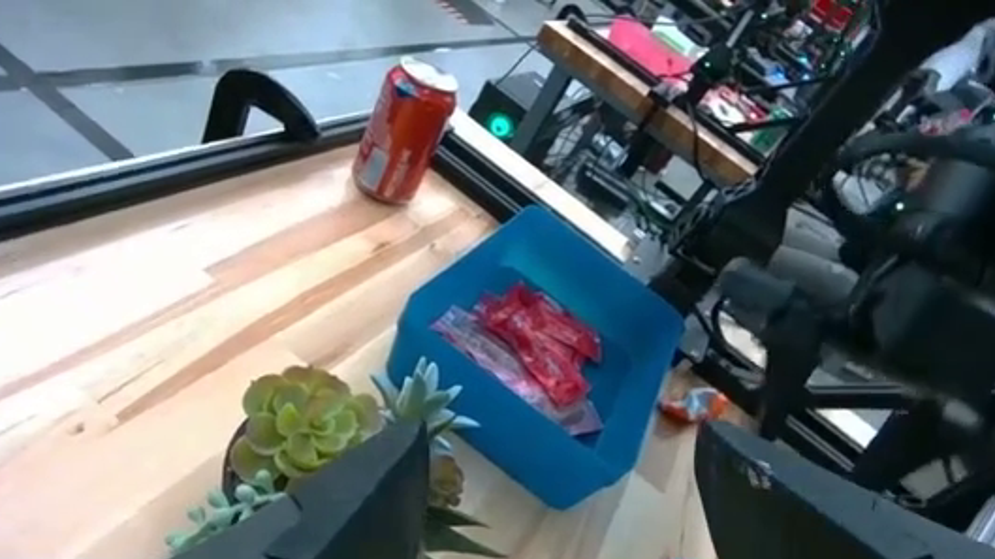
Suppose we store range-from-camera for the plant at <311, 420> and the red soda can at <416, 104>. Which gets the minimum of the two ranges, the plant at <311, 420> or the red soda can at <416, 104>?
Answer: The plant.
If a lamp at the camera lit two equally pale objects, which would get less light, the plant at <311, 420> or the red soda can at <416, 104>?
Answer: The red soda can.
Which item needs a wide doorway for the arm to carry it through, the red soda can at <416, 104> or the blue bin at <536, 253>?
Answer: The blue bin.
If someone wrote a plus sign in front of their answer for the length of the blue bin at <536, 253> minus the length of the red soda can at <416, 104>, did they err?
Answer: No.
